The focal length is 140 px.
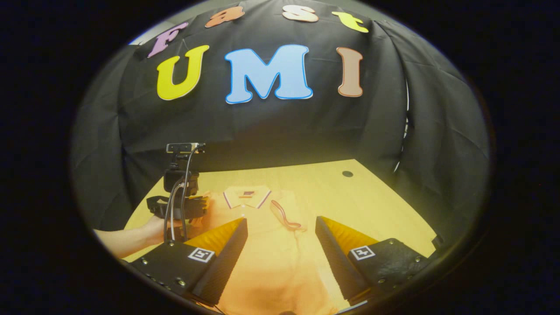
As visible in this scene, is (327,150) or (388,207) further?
(327,150)

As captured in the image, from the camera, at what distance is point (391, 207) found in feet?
1.196

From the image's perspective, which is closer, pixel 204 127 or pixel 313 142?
pixel 204 127

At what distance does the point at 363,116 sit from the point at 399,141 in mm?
285

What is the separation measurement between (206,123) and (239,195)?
0.364 meters

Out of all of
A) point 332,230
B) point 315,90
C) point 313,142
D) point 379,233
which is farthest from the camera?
point 313,142

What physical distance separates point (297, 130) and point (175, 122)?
1.852ft

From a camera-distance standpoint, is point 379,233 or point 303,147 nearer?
point 379,233

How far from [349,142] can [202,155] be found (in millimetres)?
737

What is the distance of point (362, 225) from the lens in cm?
32.8

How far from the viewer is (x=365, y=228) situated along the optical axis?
314 mm

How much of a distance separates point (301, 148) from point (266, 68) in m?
0.435

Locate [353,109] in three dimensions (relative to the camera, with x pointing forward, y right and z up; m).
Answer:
(0.561, 0.352, 0.284)

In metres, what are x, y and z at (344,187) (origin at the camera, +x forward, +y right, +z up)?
(0.512, 0.260, -0.116)

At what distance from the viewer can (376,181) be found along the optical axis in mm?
522

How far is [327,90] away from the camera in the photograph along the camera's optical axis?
498 millimetres

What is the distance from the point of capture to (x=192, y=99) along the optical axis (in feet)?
1.479

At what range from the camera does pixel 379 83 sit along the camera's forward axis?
0.476 meters

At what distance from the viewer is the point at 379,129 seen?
0.587 m

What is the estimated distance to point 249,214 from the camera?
1.300ft

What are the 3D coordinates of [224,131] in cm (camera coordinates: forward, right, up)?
(54.5, -23.5, 14.3)

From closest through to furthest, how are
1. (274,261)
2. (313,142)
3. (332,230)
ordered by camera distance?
(332,230) < (274,261) < (313,142)

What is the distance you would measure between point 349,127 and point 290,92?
1.145ft
